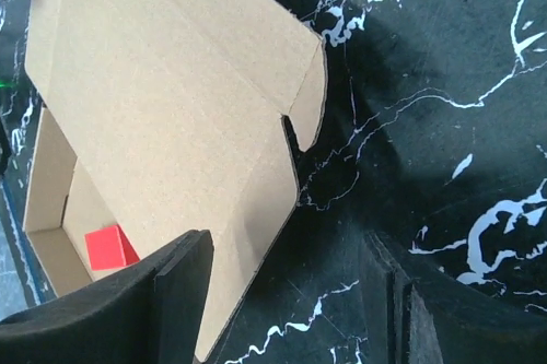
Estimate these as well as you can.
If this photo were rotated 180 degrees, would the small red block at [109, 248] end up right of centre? Yes.
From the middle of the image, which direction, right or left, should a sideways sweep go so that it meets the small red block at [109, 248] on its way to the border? Left.
